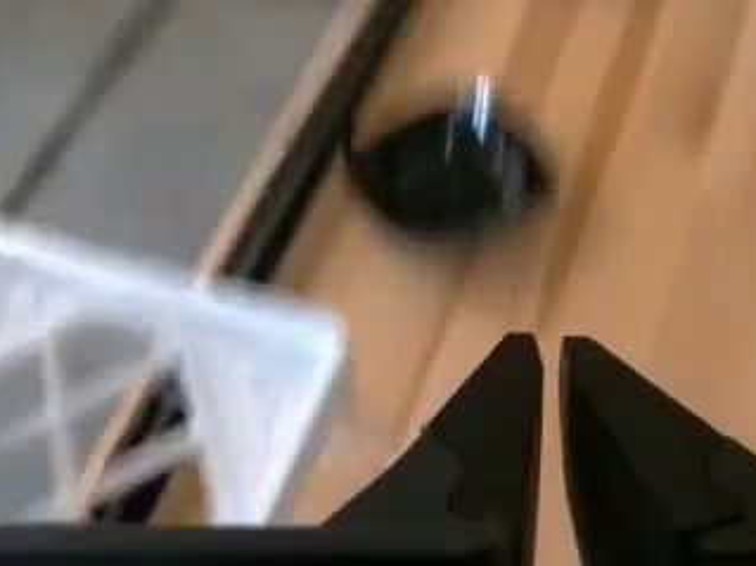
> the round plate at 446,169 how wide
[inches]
About 3.0 in across.
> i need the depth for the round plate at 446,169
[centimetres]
It's 36.9 cm away.
